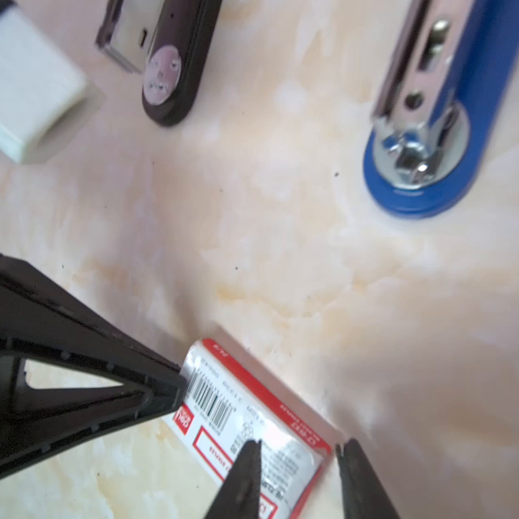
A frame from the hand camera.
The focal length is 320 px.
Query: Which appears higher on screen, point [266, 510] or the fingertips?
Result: the fingertips
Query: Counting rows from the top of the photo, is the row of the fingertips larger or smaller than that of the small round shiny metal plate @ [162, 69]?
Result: larger
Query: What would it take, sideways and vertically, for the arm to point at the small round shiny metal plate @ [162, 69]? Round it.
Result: 7 cm to the left, 10 cm up
